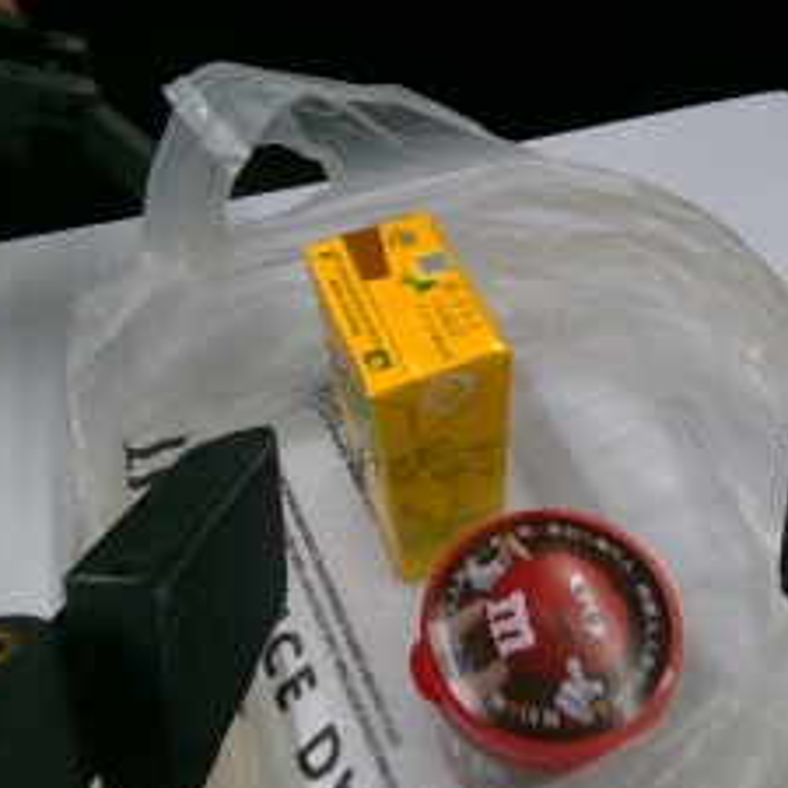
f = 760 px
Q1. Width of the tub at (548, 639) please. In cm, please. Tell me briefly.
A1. Looks like 6.2 cm.

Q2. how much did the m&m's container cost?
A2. i can't tell the price from the photo.

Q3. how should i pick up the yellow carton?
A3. grip its sides gently, don't squeeze

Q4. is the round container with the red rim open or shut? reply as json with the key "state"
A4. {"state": "shut"}

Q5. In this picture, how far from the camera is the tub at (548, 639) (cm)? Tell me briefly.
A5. Around 18.1 cm.

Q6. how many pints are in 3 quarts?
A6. 6 pints

